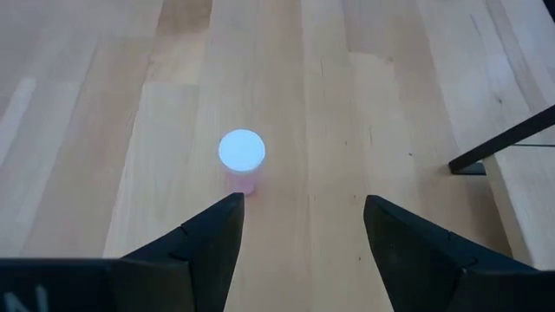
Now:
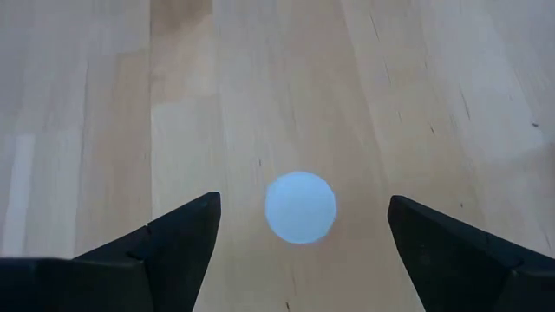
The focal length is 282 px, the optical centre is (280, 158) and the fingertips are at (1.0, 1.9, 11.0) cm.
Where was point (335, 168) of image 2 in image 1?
[274, 160]
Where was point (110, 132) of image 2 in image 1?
[105, 93]
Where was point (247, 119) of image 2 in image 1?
[217, 111]
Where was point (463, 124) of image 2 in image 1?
[366, 144]
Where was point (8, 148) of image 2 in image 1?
[8, 87]
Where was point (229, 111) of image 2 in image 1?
[205, 101]
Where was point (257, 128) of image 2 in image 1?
[224, 120]
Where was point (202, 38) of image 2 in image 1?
[198, 43]
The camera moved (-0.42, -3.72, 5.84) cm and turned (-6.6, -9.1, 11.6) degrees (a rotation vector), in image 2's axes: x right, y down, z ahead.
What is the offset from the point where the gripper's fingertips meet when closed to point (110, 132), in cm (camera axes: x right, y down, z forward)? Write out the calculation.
Match in image 1: (105, 93)
Lens distortion: small
Corrected for the turn = (105, 93) rotated by (6.6, 9.1, -11.6) degrees = (146, 95)
Shift in y = 95 - 132 = -37 px
Pixels from centre = 95 - 158 = -63 px
Depth = (focal length * move down - pixels from centre * move ahead) / shift = (282 * (-3.72) - (-63) * 5.84) / (-37) = (-1049.04 - (-367.92)) / (-37) = -681.12 / (-37) = 18.4 cm
Right of the camera = (x - centre x) * depth / focal length = (110 - 280) * 18.4 / 282 = -11.1 cm
Down from the camera = (y - centre y) * depth / focal length = (132 - 158) * 18.4 / 282 = -1.7 cm
Offset = (right, down, depth) - fingertips = (-11.1, -1.7, 18.4) - (1.0, 1.9, 11.0) = (-12.1, -3.6, 7.4) cm
Between the fingers? no
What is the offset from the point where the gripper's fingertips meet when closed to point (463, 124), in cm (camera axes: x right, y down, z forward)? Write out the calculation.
Match in image 1: (366, 144)
Lens distortion: small
Corrected for the turn = (366, 144) rotated by (6.6, 9.1, -11.6) degrees = (411, 86)
Shift in x = 411 - 463 = -52 px
Pixels from centre = 411 - 280 = 131 px
Depth = (focal length * move right - pixels from centre * move ahead) / shift = (282 * (-0.42) - 131 * 5.84) / (-52) = (-118.44 - 765.04) / (-52) = -883.48 / (-52) = 17.0 cm
Right of the camera ~ 11.2 cm
Down from the camera ~ -2.1 cm
Offset = (right, down, depth) - fingertips = (11.2, -2.1, 17.0) - (1.0, 1.9, 11.0) = (10.2, -4.0, 6.0) cm
Between the fingers? no
